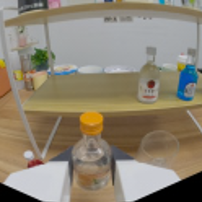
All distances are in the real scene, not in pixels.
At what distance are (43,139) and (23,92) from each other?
1.352ft

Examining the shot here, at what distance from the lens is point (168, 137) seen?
8.22 inches

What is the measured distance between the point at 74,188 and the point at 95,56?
75.21 inches

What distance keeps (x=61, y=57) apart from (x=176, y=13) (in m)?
2.036

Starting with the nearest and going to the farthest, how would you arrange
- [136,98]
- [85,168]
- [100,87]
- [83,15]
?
[85,168], [83,15], [136,98], [100,87]

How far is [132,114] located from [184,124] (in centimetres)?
29.2

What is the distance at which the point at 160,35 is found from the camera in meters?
1.790

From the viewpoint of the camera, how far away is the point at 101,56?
1.979 m

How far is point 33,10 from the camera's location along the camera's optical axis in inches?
6.68

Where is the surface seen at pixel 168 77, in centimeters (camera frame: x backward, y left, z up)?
(-36.0, -18.9, 5.9)

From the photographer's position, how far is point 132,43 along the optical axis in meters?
1.873

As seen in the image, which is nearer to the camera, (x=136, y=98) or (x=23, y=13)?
(x=23, y=13)

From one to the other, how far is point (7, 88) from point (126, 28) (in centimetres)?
169.9

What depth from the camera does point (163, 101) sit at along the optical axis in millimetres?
253

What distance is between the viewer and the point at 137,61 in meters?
2.002

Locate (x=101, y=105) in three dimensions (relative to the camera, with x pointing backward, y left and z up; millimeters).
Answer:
(-257, -2, -8)

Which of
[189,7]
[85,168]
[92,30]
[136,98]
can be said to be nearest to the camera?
[85,168]

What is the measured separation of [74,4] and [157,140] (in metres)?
0.258

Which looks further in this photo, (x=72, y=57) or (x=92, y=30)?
(x=72, y=57)

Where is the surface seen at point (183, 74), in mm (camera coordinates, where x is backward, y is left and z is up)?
(-232, -156, 44)

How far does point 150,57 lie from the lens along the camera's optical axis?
22.1cm

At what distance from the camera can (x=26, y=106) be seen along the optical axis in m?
0.256

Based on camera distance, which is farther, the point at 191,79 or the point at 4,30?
the point at 191,79
